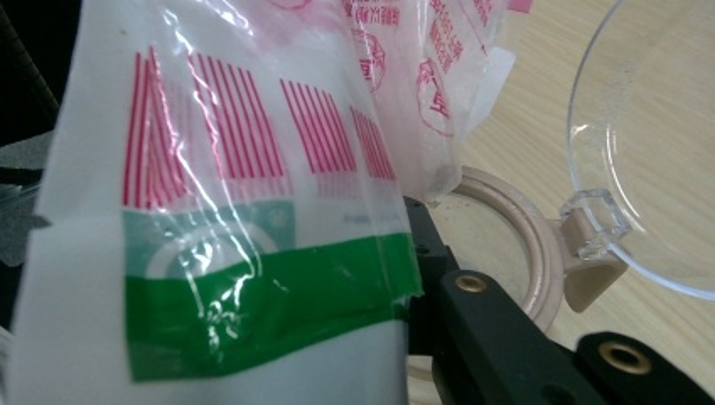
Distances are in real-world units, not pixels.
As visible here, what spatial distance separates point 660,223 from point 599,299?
0.225 feet

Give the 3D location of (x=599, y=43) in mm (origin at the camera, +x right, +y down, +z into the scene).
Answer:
(71, -46, 106)

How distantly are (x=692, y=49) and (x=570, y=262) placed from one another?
311mm

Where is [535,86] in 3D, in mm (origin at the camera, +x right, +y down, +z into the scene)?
(147, -95, 301)

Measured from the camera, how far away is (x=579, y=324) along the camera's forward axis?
0.195 m

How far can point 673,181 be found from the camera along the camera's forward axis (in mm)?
237

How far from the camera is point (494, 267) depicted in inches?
5.30

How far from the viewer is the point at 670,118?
0.873 feet

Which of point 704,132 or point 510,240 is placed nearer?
point 510,240

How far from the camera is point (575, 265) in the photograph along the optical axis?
12.5cm

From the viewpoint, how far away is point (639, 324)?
0.630ft

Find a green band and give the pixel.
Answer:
(270, 304)

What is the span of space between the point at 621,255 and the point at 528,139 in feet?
0.616

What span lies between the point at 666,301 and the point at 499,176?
0.376 ft

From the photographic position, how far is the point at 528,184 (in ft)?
0.815

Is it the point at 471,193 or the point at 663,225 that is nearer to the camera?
the point at 471,193

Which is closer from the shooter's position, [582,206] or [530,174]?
[582,206]

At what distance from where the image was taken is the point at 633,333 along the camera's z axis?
0.190m
